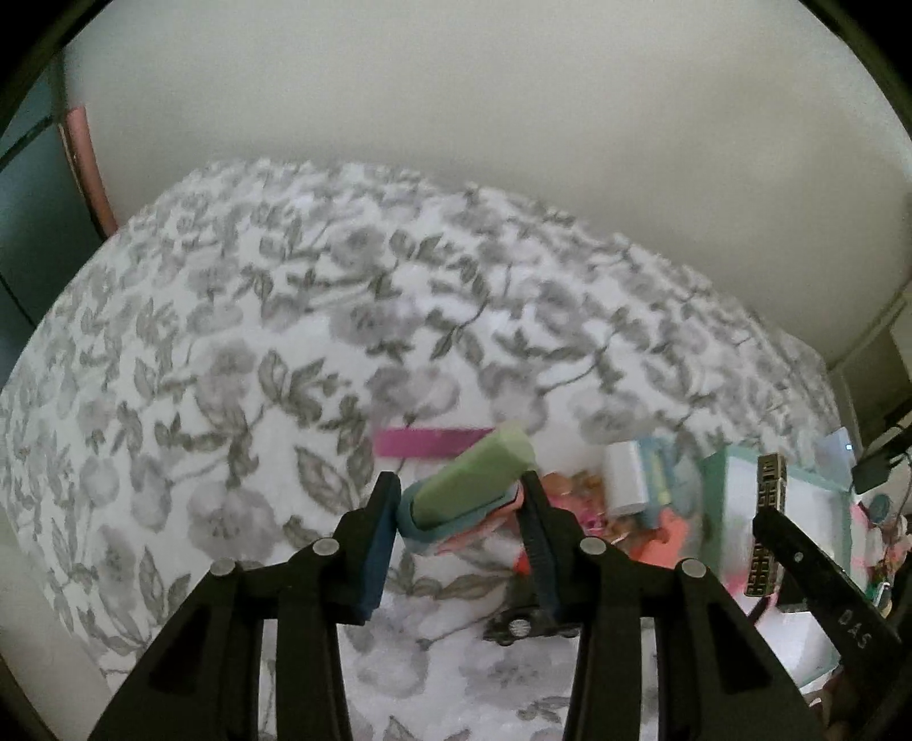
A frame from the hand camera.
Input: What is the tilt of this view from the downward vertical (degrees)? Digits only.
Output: 34
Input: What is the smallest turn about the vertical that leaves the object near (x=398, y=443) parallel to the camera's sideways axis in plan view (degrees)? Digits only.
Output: 3
